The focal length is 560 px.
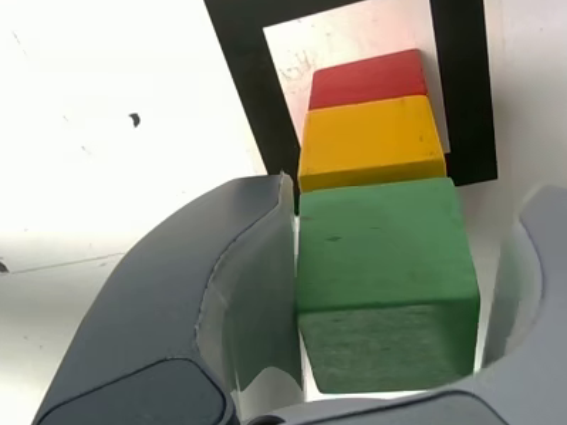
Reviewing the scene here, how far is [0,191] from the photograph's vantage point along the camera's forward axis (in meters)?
0.27

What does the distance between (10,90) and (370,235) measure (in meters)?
0.18

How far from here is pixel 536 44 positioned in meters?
0.21

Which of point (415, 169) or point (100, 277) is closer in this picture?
point (415, 169)

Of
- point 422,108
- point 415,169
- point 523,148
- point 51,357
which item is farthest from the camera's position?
point 51,357

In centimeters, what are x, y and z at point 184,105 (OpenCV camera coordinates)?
(-4.2, -4.5, 23.5)

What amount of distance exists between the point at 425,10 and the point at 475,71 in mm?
31

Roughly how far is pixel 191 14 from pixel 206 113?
1.59 inches

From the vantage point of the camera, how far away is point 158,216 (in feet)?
0.89

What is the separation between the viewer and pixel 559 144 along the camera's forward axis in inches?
9.00

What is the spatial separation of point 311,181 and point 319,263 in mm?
36

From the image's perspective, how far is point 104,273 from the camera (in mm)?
299

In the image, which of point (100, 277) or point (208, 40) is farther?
point (100, 277)

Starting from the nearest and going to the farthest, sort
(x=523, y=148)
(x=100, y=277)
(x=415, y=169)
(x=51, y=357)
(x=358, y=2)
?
(x=415, y=169) < (x=358, y=2) < (x=523, y=148) < (x=100, y=277) < (x=51, y=357)

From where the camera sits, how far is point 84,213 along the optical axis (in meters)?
0.28

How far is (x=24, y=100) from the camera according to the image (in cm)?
24.1

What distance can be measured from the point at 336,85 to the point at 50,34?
0.12m

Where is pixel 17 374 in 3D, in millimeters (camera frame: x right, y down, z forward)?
(-177, 108, 365)

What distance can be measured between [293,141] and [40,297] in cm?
18.1

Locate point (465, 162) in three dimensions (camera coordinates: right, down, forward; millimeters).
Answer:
(78, -21, 238)

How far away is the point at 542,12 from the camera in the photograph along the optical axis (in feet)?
0.65

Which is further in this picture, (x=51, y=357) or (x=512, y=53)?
(x=51, y=357)

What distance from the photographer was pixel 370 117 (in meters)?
0.17
